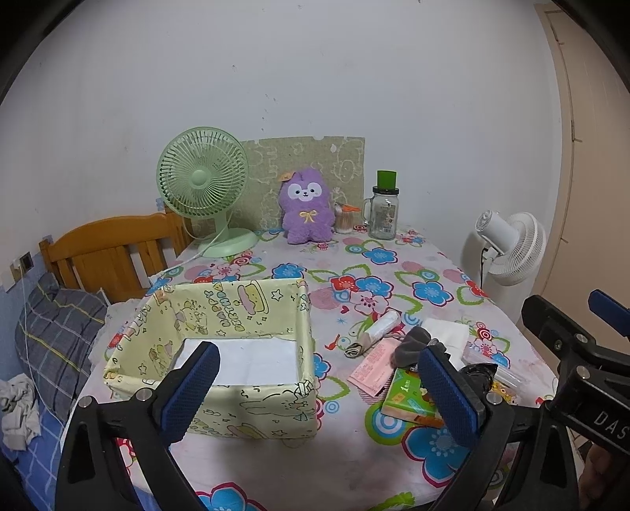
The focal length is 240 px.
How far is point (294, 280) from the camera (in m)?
0.29
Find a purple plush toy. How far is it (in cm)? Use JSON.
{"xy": [309, 219], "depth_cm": 62.4}
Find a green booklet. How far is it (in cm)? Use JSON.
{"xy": [408, 401], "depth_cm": 21.3}
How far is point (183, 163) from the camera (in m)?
0.43
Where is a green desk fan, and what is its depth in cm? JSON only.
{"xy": [202, 166], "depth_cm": 44.3}
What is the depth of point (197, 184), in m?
0.45
